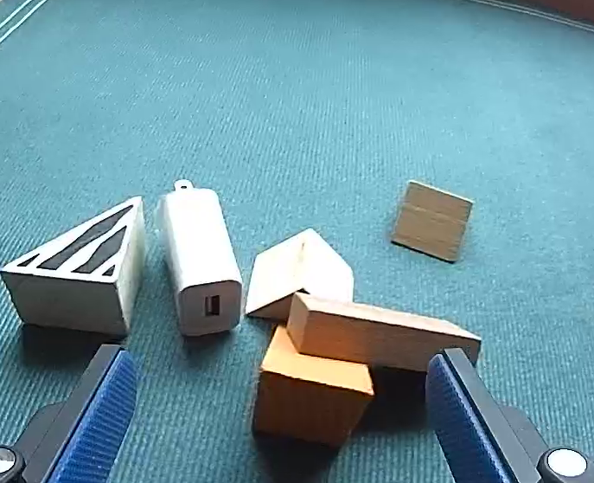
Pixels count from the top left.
Q: Tell me how far it is between the wooden wedge at [433, 220] and the pale wedge at [299, 272]. Answer in mm.
A: 72
Q: Between the orange block at [312, 397] and the pale wedge at [299, 272], which is at greater depth?
A: pale wedge
Q: If you stretched a string from the orange block at [312, 397] straight to the striped white prism at [79, 272], how long would it be in mm?
A: 81
Q: camera to the wooden bar at [381, 332] distance pls
Answer in mm.
A: 153
Q: Tell which is farther away: the striped white prism at [79, 272] or the wooden wedge at [433, 220].
A: wooden wedge
Q: What is the distance between the camera and the white charger at [200, 263] in mm?
A: 167
Q: distance from camera to the spot at pixel [277, 299] in mm?
A: 182
